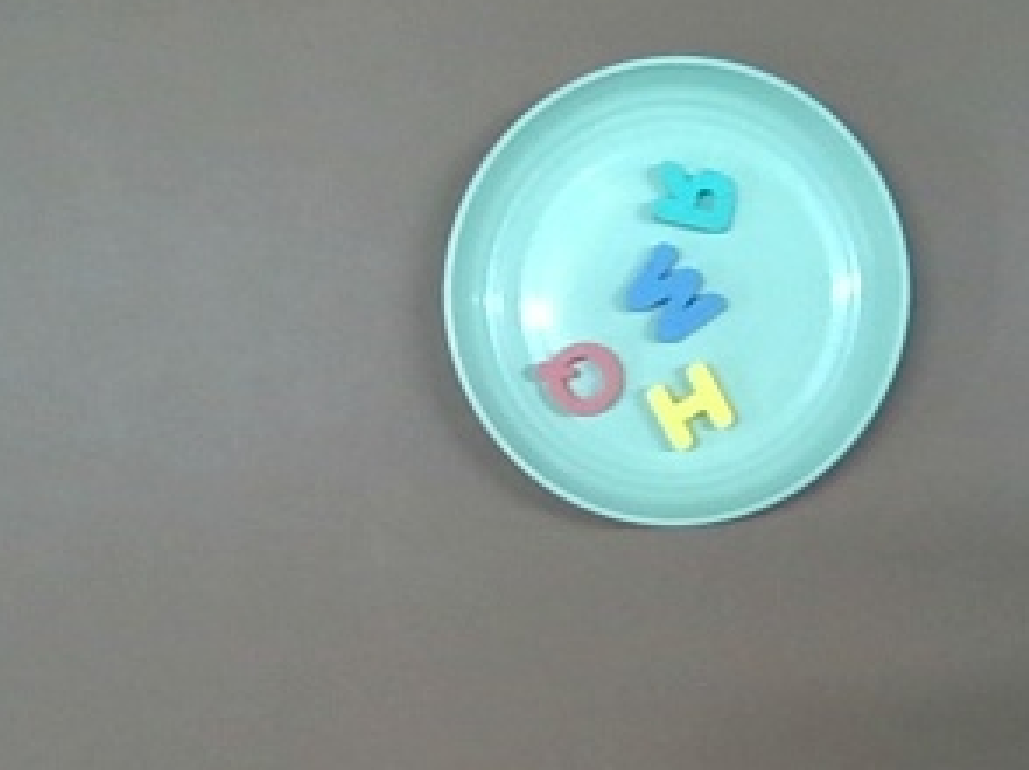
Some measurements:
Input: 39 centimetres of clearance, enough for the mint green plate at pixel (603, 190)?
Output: Yes.
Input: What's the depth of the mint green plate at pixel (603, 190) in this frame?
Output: Roughly 0.599 metres.
